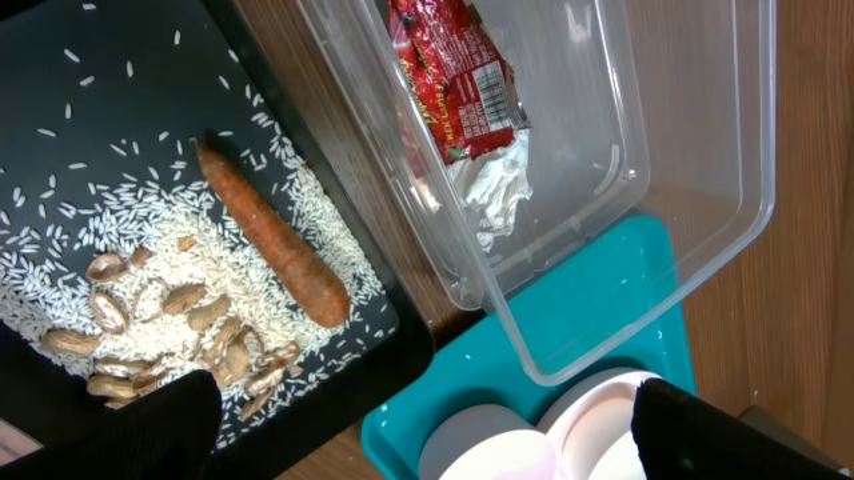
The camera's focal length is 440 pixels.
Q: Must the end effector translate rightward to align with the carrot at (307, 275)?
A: No.
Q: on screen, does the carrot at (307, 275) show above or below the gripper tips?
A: Above.
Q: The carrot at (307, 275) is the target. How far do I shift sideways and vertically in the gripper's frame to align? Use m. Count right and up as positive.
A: -0.068, -0.052
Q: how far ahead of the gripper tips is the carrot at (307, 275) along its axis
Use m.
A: 0.140
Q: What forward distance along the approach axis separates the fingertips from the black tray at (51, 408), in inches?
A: 3.7
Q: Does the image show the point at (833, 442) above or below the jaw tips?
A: Below.
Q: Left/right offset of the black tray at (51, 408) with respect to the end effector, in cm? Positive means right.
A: -19.9
